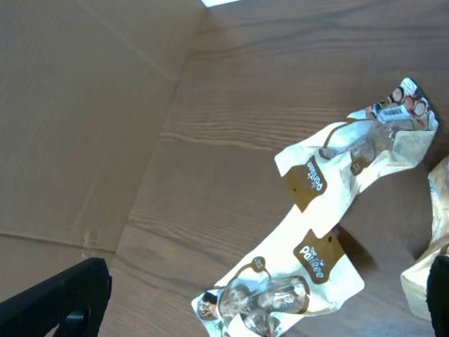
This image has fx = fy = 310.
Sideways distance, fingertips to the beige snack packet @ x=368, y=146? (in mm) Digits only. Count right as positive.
150
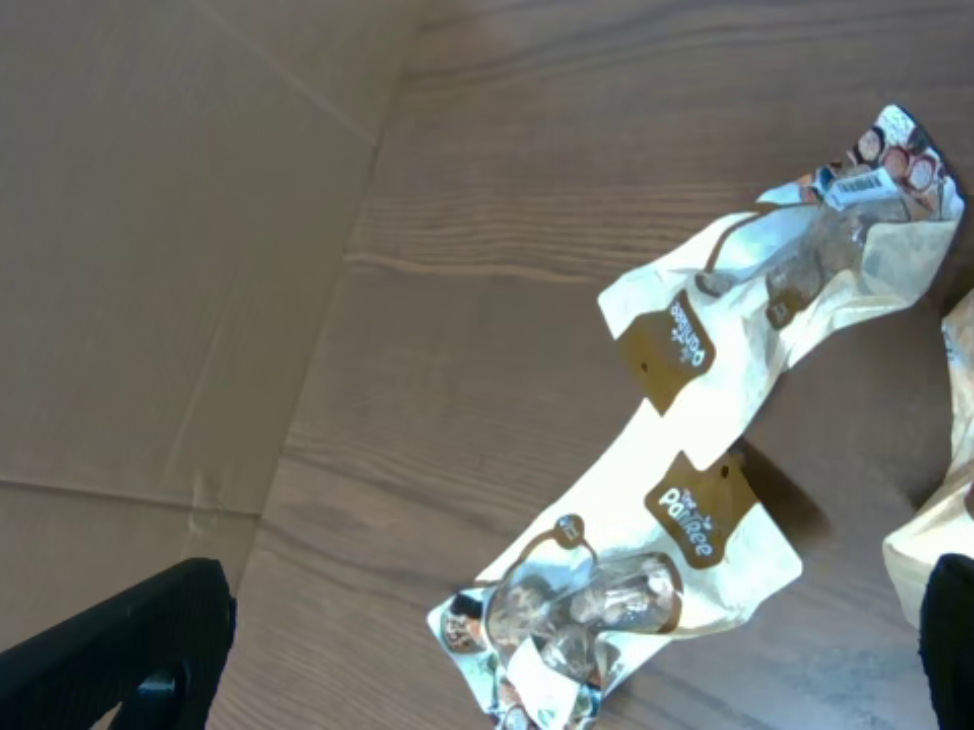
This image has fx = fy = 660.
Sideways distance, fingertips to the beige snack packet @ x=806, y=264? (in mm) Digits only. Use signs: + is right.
153
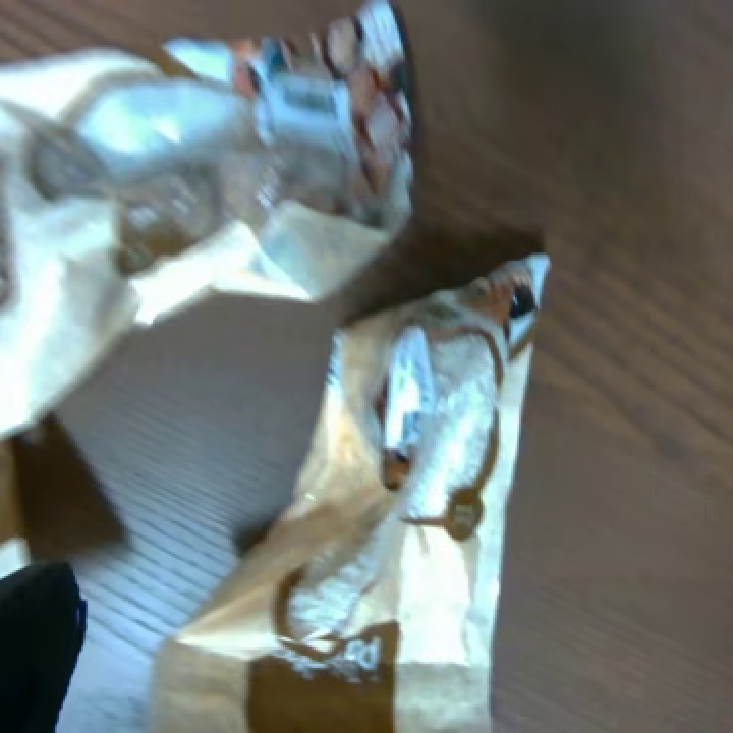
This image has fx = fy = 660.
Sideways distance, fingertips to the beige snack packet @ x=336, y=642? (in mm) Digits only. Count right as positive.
-22
